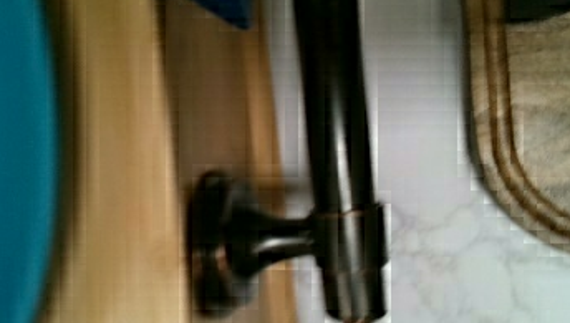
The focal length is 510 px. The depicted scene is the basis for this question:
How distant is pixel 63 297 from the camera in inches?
5.60

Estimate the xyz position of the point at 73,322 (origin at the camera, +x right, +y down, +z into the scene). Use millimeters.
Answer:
(-59, 45, 142)

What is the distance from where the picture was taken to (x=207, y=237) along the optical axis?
15.8 cm

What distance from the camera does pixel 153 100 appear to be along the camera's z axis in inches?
5.21

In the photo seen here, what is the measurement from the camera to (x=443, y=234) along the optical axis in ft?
0.800

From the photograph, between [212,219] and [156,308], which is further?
[212,219]

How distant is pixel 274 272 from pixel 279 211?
29mm

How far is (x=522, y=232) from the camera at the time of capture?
23.6cm

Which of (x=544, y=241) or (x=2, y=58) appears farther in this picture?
(x=544, y=241)

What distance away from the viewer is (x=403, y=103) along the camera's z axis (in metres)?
0.242

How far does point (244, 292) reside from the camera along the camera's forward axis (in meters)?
0.169

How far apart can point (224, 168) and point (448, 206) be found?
0.368ft

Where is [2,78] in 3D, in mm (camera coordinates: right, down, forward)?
(-72, -21, 128)

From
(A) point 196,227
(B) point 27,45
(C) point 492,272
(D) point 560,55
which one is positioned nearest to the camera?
(B) point 27,45

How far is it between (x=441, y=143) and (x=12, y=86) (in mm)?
181

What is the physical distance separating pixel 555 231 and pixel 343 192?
113 mm

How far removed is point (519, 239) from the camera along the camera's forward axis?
0.775 ft

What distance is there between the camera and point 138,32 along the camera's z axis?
0.132 m

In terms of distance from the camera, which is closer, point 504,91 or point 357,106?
point 357,106

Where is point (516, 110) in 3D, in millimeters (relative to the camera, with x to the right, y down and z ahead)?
(97, -22, 218)

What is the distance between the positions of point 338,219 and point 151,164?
62 millimetres

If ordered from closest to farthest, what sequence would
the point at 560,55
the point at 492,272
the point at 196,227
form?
the point at 196,227
the point at 560,55
the point at 492,272

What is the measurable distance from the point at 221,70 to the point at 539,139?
0.135m
